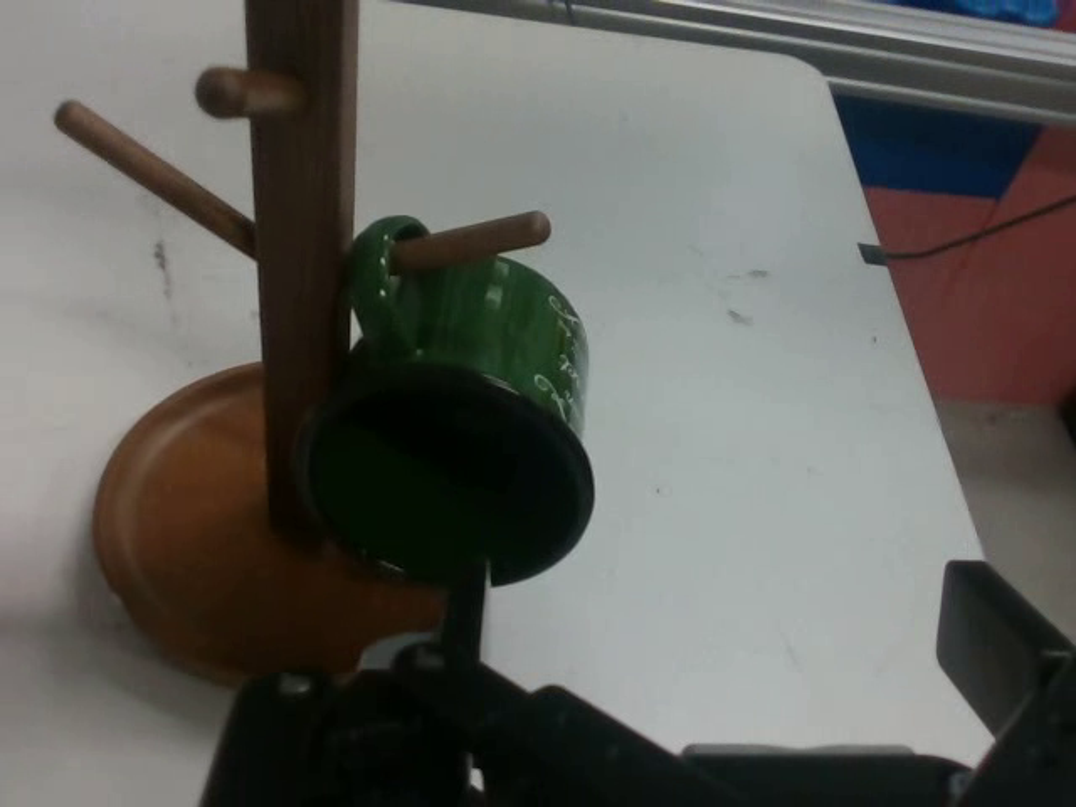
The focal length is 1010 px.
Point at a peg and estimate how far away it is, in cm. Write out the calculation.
Pixel: (478, 239)
Opposite edges: (392, 261), (550, 225)
Apparent size = sqrt((550 - 392)^2 + (261 - 225)^2) = 162 px
Physical size: about 4.8 cm
Depth = focal length * physical size / apparent size = 1010 * 4.8 / 162 = 29.9 cm
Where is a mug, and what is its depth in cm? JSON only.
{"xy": [464, 454], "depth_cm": 33.7}
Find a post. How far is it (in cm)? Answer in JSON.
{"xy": [303, 254], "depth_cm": 27.5}
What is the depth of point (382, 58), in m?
0.635
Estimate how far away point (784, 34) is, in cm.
87.2
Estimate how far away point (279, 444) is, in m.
0.339
